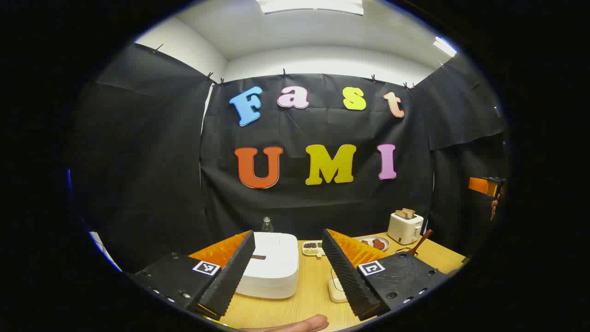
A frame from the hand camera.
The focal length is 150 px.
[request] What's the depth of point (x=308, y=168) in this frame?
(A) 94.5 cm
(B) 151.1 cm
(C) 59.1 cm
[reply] A
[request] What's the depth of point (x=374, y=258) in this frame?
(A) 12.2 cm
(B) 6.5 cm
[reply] B
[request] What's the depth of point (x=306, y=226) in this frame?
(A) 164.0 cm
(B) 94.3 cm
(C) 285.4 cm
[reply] B
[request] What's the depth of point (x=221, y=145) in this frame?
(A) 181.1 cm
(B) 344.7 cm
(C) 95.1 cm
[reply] C
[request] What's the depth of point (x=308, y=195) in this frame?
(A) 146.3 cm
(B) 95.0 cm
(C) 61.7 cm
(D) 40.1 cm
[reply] B
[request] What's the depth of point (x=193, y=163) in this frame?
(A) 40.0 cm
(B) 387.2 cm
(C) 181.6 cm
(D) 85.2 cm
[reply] D
